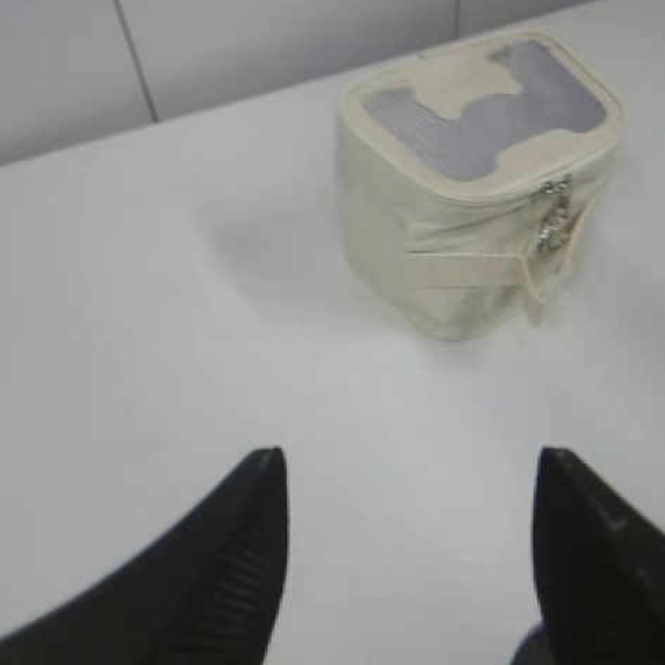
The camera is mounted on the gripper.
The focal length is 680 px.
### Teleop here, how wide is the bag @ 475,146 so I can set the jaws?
7.5 inches

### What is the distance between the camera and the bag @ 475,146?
14.9 inches

